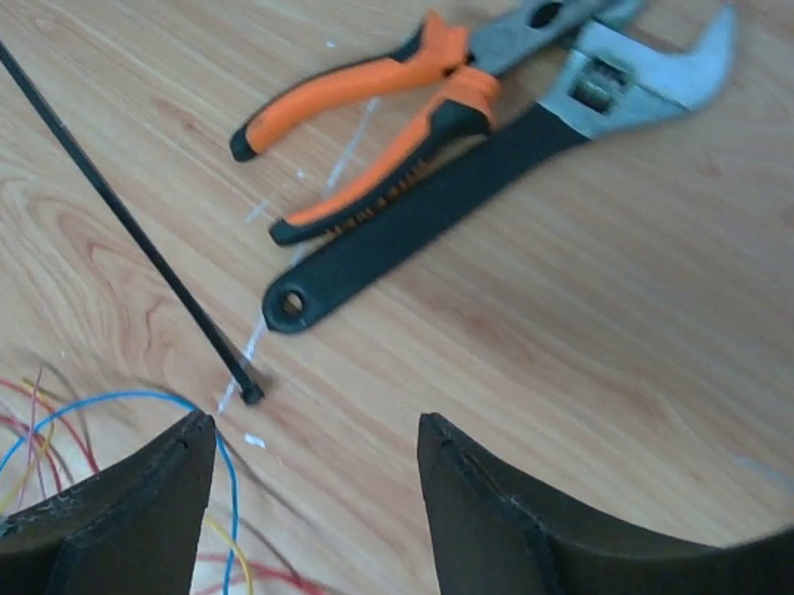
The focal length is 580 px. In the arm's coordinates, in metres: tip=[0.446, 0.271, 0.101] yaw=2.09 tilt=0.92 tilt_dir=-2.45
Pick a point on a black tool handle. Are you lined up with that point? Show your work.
Black tool handle: pixel (320, 283)
Where the gripper would land, going straight down: (345, 405)
Gap right in the image ≈ -0.009 m
Gap up in the image ≈ 0.048 m
Image right, in the arm's axes = (cos(yaw), sin(yaw)) = (cos(2.09), sin(2.09)) = (-0.496, 0.868)
Image up, in the arm's axes = (-sin(yaw), cos(yaw)) = (-0.868, -0.496)
Move = gap right × image right + gap up × image up = -0.009 × (-0.496, 0.868) + 0.048 × (-0.868, -0.496) = (-0.037, -0.032) m
New position = tip + move = (0.446, 0.271) + (-0.037, -0.032) = (0.409, 0.239) m
Length of the move = √((-0.037)² + (-0.032)²) = 0.049 m
Lined up (within 0.02 m)? 0.049 ≥ 0.02, so no
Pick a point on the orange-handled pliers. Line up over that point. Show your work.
Orange-handled pliers: pixel (445, 52)
Where the gripper would land, going straight down: (345, 405)
Gap right in the image ≈ 0.040 m
Gap up in the image ≈ 0.126 m
Image right, in the arm's axes = (cos(yaw), sin(yaw)) = (cos(2.09), sin(2.09)) = (-0.496, 0.868)
Image up, in the arm's axes = (-sin(yaw), cos(yaw)) = (-0.868, -0.496)
Move = gap right × image right + gap up × image up = 0.040 × (-0.496, 0.868) + 0.126 × (-0.868, -0.496) = (-0.129, -0.028) m
New position = tip + move = (0.446, 0.271) + (-0.129, -0.028) = (0.317, 0.243) m
Length of the move = √((-0.129)² + (-0.028)²) = 0.132 m
Lined up before moving (within 0.02 m)? 0.132 ≥ 0.02, so no
